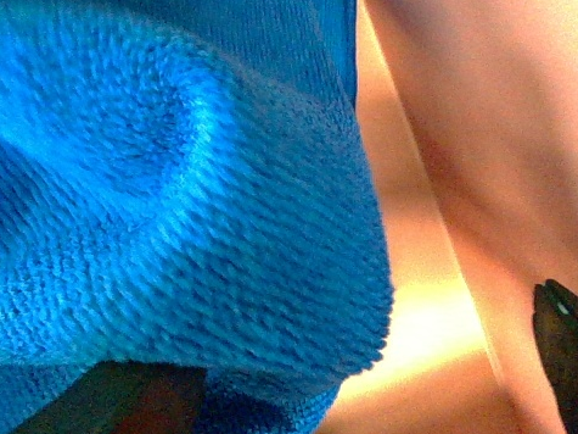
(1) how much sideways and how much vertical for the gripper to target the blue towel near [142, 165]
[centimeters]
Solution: You'd go 3.6 cm left and 3.4 cm up.
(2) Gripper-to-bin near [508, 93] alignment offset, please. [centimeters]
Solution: Go 3.2 cm right and 3.4 cm up.
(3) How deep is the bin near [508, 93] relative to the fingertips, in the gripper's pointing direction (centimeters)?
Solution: Something like 2.6 cm.
